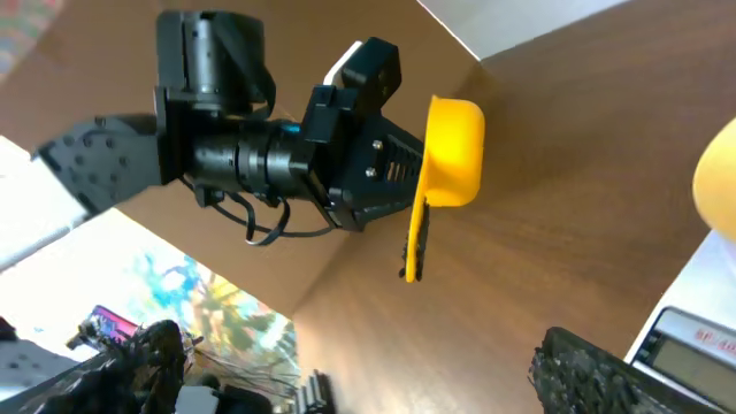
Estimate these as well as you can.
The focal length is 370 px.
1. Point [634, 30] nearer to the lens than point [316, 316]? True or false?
True
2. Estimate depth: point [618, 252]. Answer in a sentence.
I'd say 0.316 metres.
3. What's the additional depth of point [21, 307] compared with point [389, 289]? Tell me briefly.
1.511 metres.
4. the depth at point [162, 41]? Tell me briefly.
0.249 metres.
